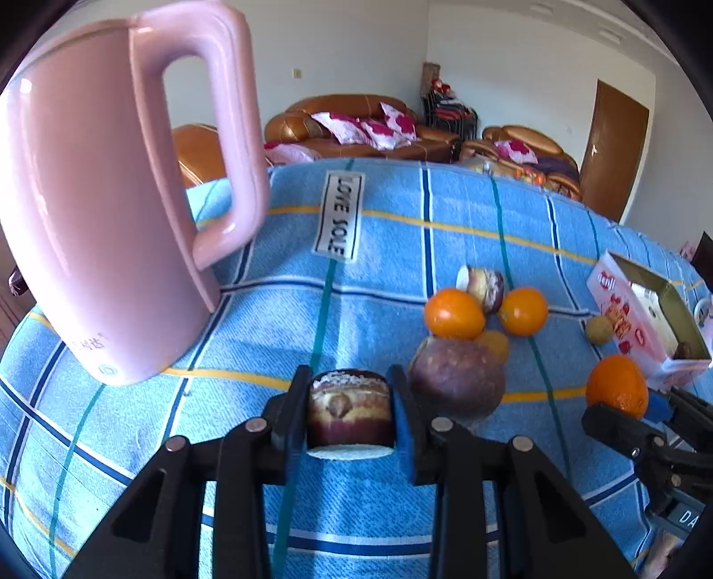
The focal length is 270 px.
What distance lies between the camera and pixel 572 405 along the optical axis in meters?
0.130

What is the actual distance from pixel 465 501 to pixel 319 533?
0.256ft

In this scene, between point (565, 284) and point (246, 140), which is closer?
point (246, 140)

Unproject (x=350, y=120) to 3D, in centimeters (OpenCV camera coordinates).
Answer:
(1.8, -147.5, 183.4)

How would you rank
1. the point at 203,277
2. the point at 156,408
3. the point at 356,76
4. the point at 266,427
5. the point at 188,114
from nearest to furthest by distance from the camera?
the point at 266,427 → the point at 156,408 → the point at 203,277 → the point at 188,114 → the point at 356,76

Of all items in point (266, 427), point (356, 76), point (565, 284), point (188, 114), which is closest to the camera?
point (266, 427)

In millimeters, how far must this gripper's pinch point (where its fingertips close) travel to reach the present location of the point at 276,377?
42

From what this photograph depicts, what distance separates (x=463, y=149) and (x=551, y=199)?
3.190m

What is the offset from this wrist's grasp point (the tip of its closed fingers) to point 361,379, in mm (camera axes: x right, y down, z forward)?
(5, -7, -32)

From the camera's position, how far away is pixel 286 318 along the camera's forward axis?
0.178m

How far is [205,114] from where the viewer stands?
1444 millimetres

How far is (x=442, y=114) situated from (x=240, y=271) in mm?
3877

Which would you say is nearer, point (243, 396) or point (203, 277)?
point (243, 396)

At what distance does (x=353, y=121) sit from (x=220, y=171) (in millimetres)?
1654

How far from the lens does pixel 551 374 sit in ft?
0.487

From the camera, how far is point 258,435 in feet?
0.247

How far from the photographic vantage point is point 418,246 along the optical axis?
22.2cm

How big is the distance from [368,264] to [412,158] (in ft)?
7.602

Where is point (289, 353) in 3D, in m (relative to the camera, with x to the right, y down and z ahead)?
(-0.035, 0.029, 0.159)

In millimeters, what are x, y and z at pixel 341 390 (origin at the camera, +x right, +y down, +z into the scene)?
(-3, 31, 94)

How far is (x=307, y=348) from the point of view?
0.164m

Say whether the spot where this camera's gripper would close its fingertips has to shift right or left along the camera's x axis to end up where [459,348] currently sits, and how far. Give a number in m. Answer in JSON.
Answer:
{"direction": "right", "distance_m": 0.052}

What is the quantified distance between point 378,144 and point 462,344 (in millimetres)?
2307

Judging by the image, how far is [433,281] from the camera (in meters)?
0.211

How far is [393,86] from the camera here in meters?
2.650

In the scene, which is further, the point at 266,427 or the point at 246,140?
the point at 246,140

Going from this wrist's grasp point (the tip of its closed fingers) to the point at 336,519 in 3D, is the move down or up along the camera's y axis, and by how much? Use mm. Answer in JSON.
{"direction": "down", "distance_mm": 61}
